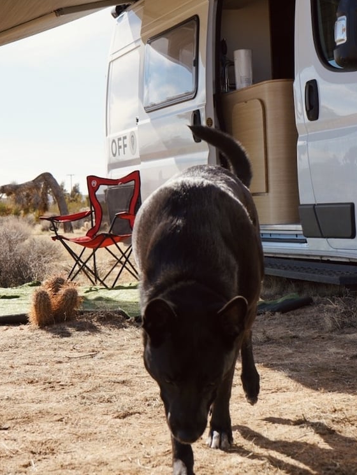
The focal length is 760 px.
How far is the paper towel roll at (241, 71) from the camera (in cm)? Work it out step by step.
Edge pixels: (242, 48), (244, 88)
Physical size ≈ 37.2 cm
Size in the image = sqrt((244 - 242)^2 + (88 - 48)^2) = 40 px
Distance = focal length * physical size / size in the image = 760 * 37.2 / 40 = 706.8 cm
